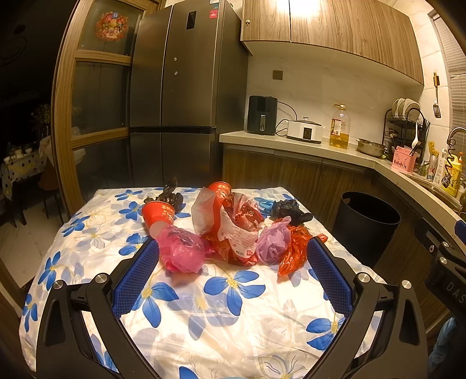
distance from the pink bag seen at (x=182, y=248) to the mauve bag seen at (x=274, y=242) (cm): 16.5
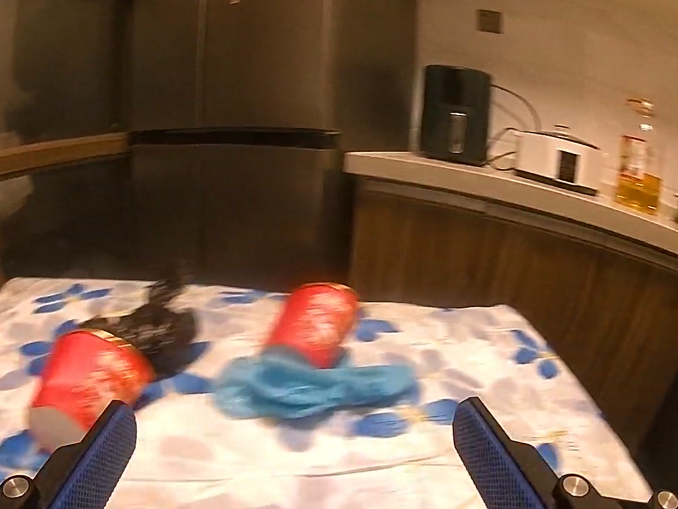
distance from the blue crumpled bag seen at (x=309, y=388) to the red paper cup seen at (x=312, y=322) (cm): 5.3
